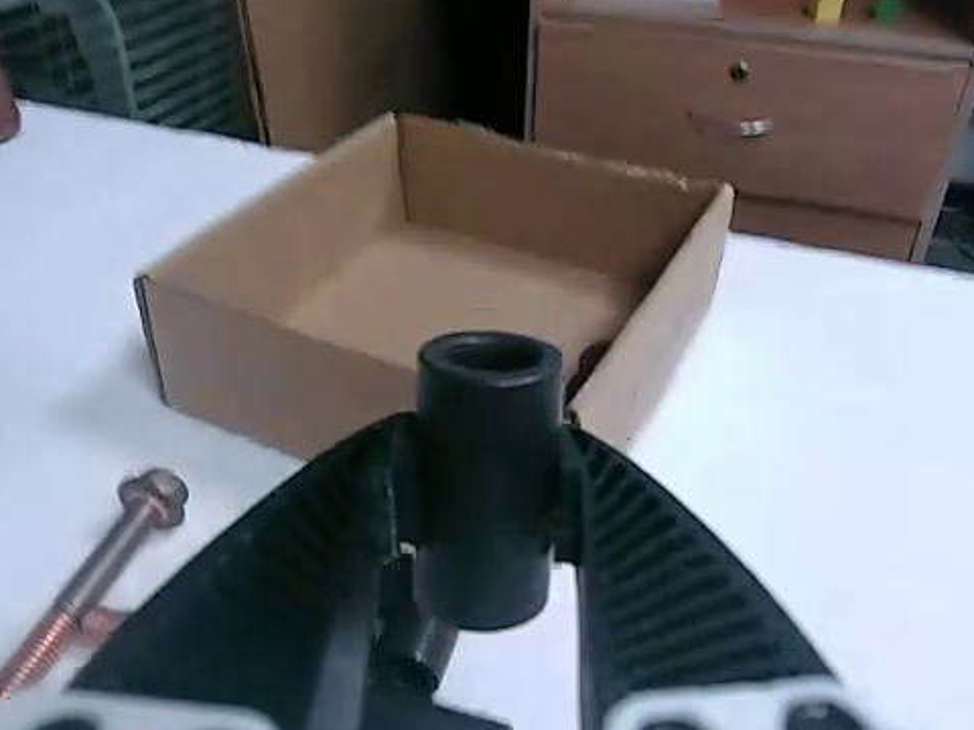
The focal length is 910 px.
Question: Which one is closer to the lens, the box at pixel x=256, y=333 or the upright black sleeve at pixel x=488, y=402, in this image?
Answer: the upright black sleeve

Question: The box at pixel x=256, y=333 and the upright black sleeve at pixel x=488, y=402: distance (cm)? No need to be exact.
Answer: 17cm

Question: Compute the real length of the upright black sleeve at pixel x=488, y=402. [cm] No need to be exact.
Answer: 4cm

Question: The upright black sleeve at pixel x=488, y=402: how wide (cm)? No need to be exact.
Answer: 2cm

